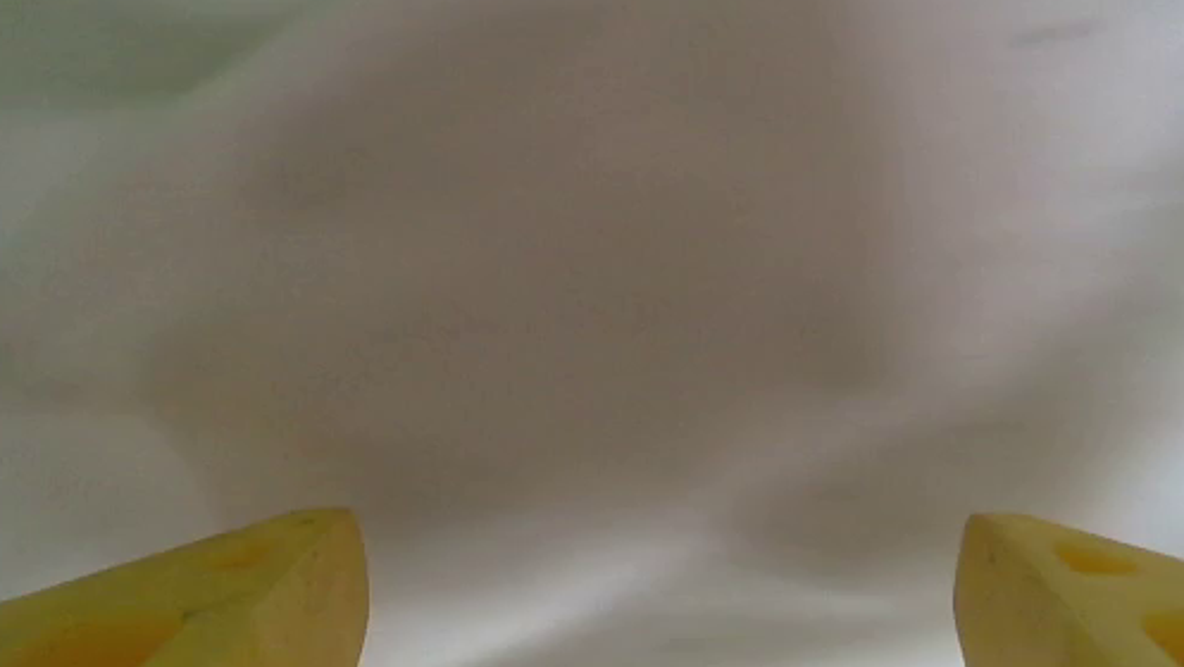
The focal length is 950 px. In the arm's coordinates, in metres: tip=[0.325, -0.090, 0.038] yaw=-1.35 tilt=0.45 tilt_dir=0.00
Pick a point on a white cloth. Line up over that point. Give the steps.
White cloth: pixel (865, 132)
Where the gripper would land: (636, 480)
Gap right in the picture ≈ 0.029 m
Gap up in the picture ≈ 0.044 m
Picture right, in the arm's axes = (cos(yaw), sin(yaw)) = (cos(-1.35), sin(-1.35)) = (0.219, -0.976)
Picture up, in the arm's axes = (-sin(yaw), cos(yaw)) = (0.976, 0.219)
Move = gap right · picture right + gap up · picture up = 0.029 · (0.219, -0.976) + 0.044 · (0.976, 0.219) = (0.049, -0.019) m
New position = tip + move = (0.325, -0.090) + (0.049, -0.019) = (0.374, -0.109) m
Length of the move = √(0.049² + (-0.019)²) = 0.053 m
Lined up to begin with (within 0.02 m)? 0.053 ≥ 0.02, so no
